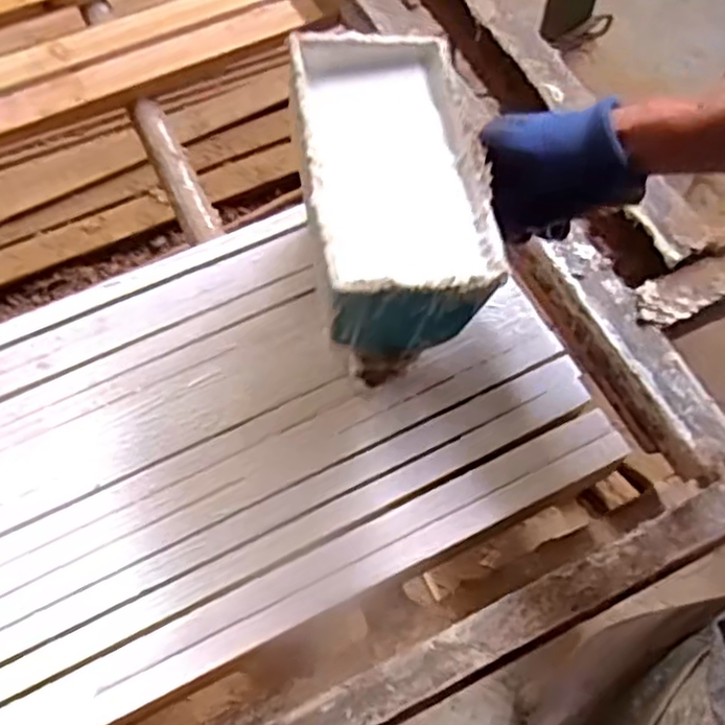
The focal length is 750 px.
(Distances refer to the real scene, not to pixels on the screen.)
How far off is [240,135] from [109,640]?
145.4cm

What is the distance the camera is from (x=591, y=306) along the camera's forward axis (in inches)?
21.82

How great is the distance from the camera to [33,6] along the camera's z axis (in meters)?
0.795

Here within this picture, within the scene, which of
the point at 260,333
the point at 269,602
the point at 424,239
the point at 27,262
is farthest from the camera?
the point at 27,262

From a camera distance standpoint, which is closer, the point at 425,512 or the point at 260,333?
the point at 425,512

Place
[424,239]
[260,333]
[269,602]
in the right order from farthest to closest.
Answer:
[260,333], [269,602], [424,239]

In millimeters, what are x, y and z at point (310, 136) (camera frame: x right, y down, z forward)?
(-29, -128, 421)

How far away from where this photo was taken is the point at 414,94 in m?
0.470

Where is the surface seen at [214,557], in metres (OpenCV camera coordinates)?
(-0.095, 0.126, 0.481)

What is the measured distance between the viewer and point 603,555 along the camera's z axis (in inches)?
19.54

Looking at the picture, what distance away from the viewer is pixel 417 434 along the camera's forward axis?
51.7 cm

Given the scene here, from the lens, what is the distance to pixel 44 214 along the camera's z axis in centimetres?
166.8

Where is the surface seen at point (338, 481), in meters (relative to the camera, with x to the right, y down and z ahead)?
(-0.016, 0.080, 0.504)

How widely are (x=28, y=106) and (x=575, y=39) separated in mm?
1359

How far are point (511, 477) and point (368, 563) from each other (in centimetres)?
11.1

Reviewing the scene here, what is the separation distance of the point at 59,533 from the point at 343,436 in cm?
19.7

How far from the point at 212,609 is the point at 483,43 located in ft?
1.794

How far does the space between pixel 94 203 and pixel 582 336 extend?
1395 millimetres

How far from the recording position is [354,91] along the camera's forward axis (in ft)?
1.521

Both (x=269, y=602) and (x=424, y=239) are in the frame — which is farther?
(x=269, y=602)

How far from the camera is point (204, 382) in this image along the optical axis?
1.778 ft

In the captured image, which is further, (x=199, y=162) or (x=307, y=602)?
(x=199, y=162)

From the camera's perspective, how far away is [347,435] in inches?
20.45
